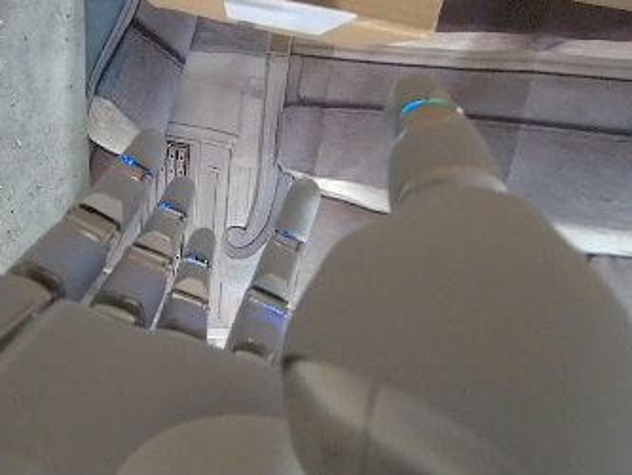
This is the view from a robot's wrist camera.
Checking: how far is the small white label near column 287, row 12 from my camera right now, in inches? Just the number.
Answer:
7.9
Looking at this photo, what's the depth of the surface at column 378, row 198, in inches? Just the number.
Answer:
22.3
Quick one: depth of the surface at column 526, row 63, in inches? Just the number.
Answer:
19.5
